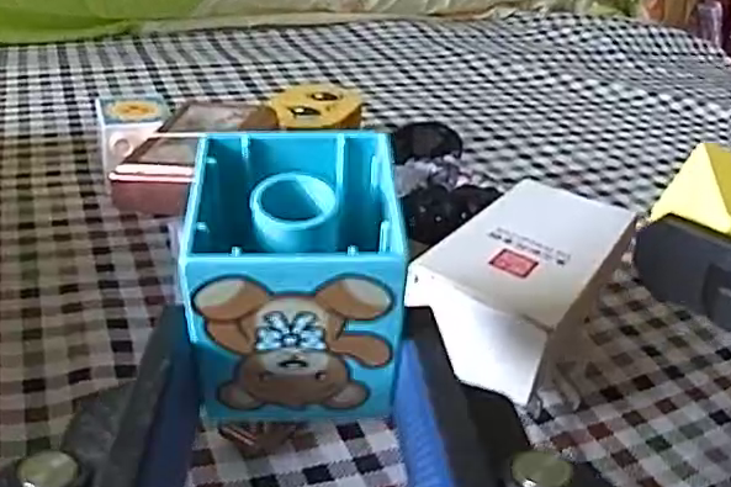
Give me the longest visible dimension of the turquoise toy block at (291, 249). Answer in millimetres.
~47 millimetres.

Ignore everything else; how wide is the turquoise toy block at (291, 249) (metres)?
~0.031 metres.

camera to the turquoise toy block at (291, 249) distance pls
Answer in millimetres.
~109 millimetres.

